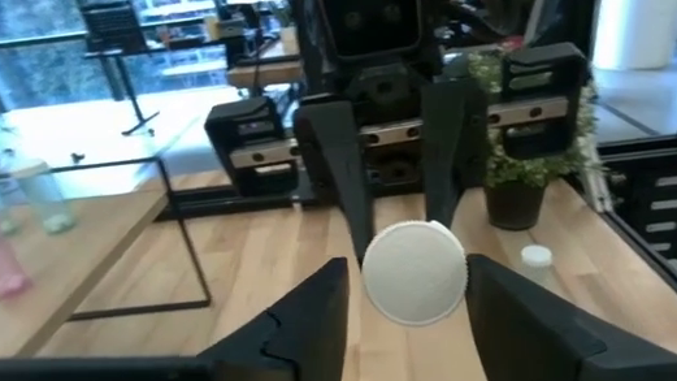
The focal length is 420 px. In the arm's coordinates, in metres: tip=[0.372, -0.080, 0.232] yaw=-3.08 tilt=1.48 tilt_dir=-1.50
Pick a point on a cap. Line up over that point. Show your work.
Cap: at (413, 272)
Where the gripper would land: (405, 275)
Error right in the image ≈ 0.002 m
Error up in the image ≈ -0.006 m
Image right, in the arm's axes = (cos(yaw), sin(yaw)) = (cos(-3.08), sin(-3.08)) = (-0.998, -0.062)
Image up, in the arm's axes = (-sin(yaw), cos(yaw)) = (0.062, -0.998)
Move = error right × image right + error up × image up = 0.002 × (-0.998, -0.062) + (-0.006) × (0.062, -0.998) = (-0.002, 0.006) m
Goal = tip + move = (0.372, -0.080) + (-0.002, 0.006) = (0.370, -0.074) m
Length of the move = √((-0.002)² + 0.006²) = 0.006 m
Lined up already (within 0.02 m)? 0.006 < 0.02, so yes
